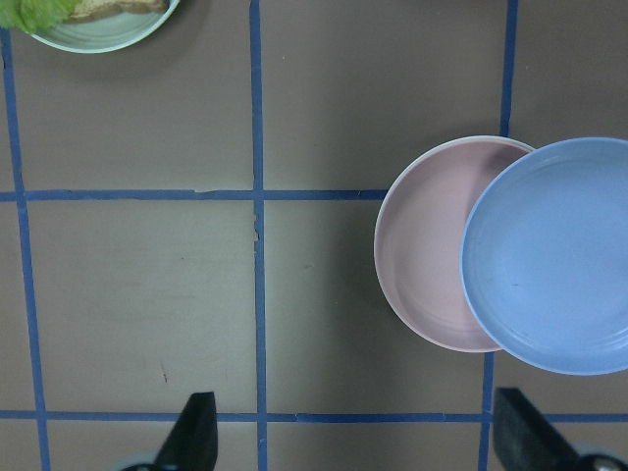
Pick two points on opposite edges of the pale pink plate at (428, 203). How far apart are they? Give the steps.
True size ≈ 19.7 cm
Edge pixels: (428, 339), (463, 137)
Size in pixels = √((463 - 428)² + (339 - 137)²) = 205 px
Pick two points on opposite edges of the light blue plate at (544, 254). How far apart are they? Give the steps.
True size ≈ 19.6 cm
Edge pixels: (544, 147), (544, 368)
Size in pixels = 368 - 147 = 221 px
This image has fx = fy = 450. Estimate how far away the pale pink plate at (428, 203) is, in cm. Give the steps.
Distance = focal length · true size / size in pixels = 450 · 19.7 / 205 = 43.2 cm
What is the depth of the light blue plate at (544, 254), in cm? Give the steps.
Distance = focal length · true size / size in pixels = 450 · 19.6 / 221 = 39.9 cm
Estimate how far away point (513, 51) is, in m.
0.435
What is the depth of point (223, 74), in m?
0.439
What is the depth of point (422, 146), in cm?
45.0
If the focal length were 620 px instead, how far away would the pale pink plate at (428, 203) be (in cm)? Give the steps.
Distance = focal length · true size / size in pixels = 620 · 19.7 / 205 = 59.6 cm
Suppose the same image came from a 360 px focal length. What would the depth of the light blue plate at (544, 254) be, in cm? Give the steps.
Distance = focal length · true size / size in pixels = 360 · 19.6 / 221 = 31.9 cm
